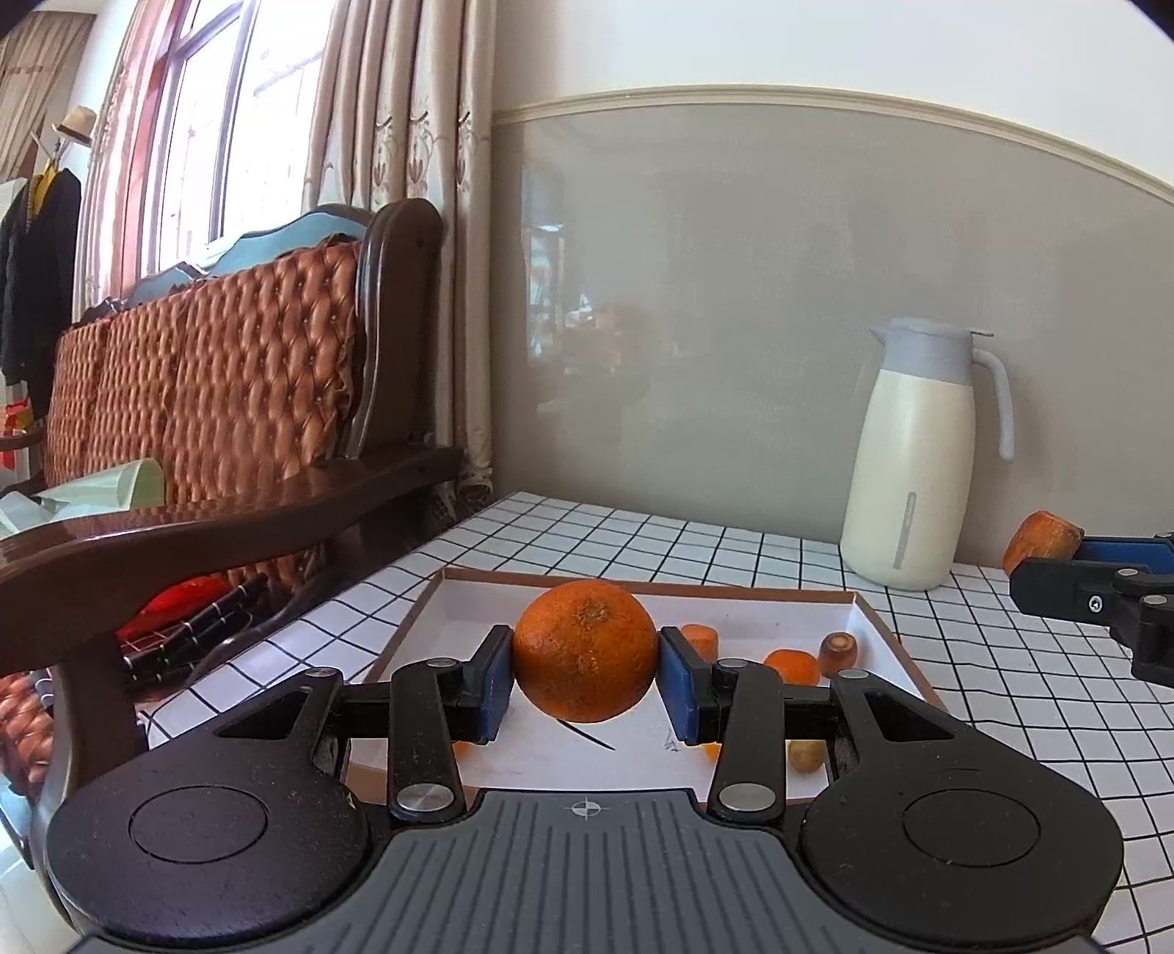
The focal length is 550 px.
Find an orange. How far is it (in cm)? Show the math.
Pixel: (585, 649)
Endpoints: (585, 580), (585, 723)
Span in the image = 723 − 580 = 143 px
Actual span ≈ 3.7 cm
Depth = focal length × actual span ÷ span in the image = 550 × 3.7 ÷ 143 = 14.2 cm
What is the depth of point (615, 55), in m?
0.573
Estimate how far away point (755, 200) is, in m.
0.567
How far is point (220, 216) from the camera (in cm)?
105.6
